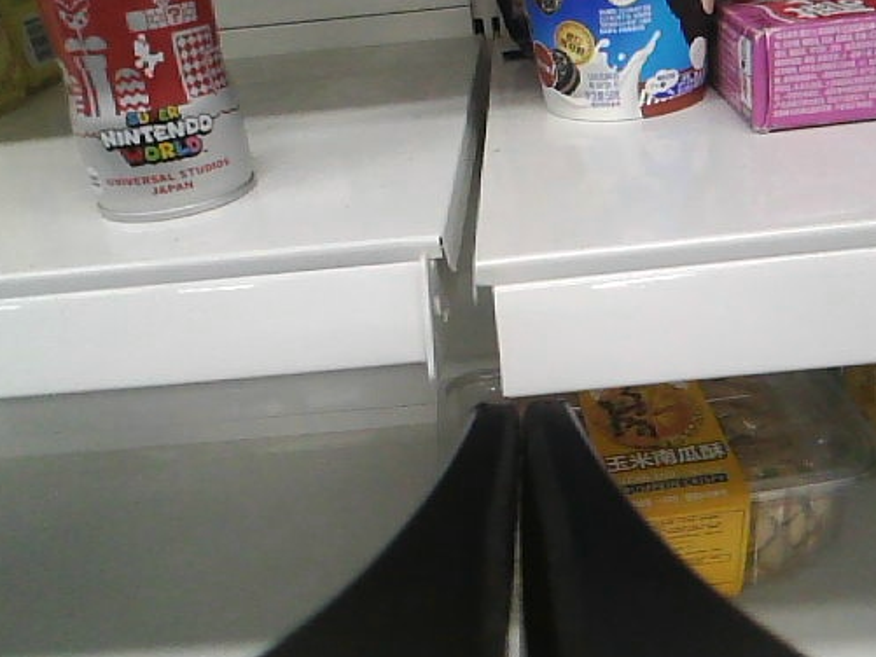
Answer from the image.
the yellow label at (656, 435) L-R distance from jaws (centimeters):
7.7 to the right
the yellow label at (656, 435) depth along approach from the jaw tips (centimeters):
30.7
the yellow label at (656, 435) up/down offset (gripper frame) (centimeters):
19.6 down
